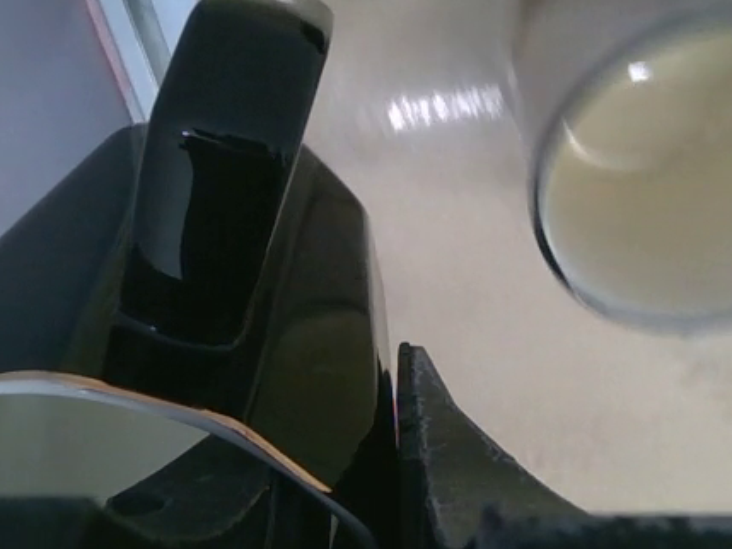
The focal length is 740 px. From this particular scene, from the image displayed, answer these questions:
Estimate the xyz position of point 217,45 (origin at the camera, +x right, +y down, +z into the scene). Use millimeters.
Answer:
(-18, -28, 88)

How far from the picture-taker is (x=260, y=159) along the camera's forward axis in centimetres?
9.3

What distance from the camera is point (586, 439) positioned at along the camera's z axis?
357mm

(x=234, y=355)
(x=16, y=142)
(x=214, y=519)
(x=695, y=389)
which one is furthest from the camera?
(x=695, y=389)

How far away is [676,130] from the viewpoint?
0.829ft

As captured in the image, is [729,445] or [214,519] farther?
[729,445]

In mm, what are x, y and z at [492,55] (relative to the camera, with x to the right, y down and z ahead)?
(43, -74, 243)

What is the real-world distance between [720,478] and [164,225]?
35.7cm

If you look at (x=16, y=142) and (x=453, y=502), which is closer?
(x=453, y=502)

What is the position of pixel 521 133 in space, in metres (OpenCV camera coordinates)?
(0.056, -0.051, 0.259)

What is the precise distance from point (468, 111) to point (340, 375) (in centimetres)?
16.8

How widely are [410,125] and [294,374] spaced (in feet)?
0.565

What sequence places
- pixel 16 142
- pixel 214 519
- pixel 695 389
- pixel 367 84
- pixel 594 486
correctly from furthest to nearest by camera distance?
1. pixel 594 486
2. pixel 695 389
3. pixel 16 142
4. pixel 367 84
5. pixel 214 519

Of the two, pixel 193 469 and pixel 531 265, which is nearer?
pixel 193 469

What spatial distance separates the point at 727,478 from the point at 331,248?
12.57 inches

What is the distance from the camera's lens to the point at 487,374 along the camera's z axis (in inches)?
13.18

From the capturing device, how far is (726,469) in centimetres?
36.2

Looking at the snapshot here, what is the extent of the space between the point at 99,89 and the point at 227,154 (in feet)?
0.679

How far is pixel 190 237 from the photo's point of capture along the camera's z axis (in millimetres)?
96

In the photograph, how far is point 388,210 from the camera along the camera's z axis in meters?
0.285

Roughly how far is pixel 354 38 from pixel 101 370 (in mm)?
179

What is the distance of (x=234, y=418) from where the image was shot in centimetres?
9.6

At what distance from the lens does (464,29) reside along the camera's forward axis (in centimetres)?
23.8
